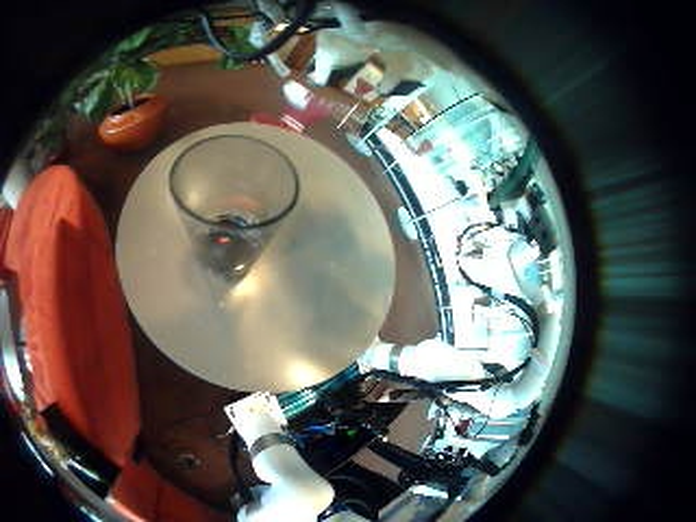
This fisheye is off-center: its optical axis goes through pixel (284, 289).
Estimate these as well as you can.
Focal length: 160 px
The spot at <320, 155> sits 51.6 centimeters from the camera.
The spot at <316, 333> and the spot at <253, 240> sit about 31.5 centimeters from each other.
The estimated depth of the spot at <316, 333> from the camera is 40.5 centimeters.
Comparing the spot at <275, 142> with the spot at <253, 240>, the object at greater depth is the spot at <275, 142>.
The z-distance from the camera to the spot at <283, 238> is 40.7 centimeters.
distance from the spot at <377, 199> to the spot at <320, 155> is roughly 203.7 centimeters
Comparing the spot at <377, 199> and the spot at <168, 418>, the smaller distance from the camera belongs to the spot at <168, 418>.
